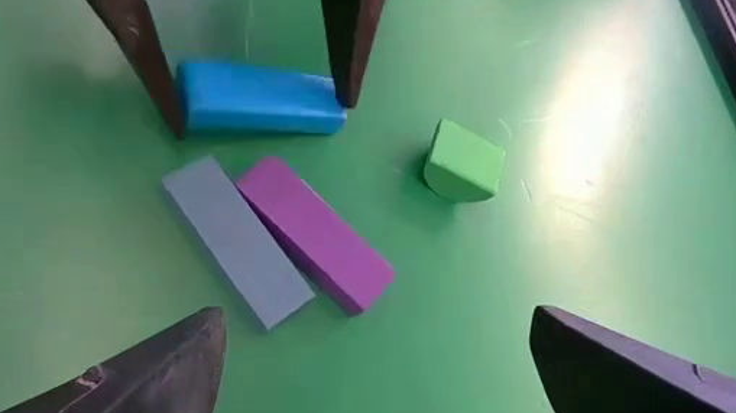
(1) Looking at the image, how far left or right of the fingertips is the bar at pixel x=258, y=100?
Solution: Something like 5.0 centimeters left.
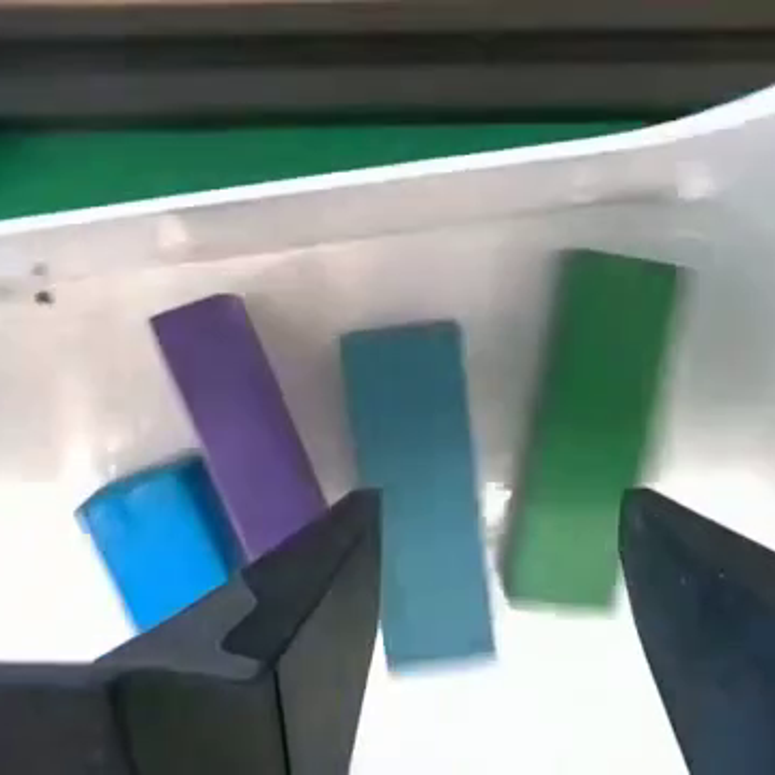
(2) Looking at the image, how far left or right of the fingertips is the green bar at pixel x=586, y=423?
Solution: Something like 2.1 centimeters right.
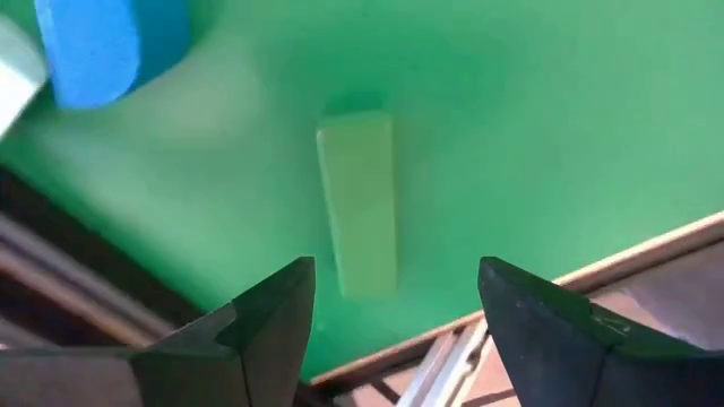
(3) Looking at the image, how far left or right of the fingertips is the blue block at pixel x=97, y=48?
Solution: Something like 7.3 centimeters left.
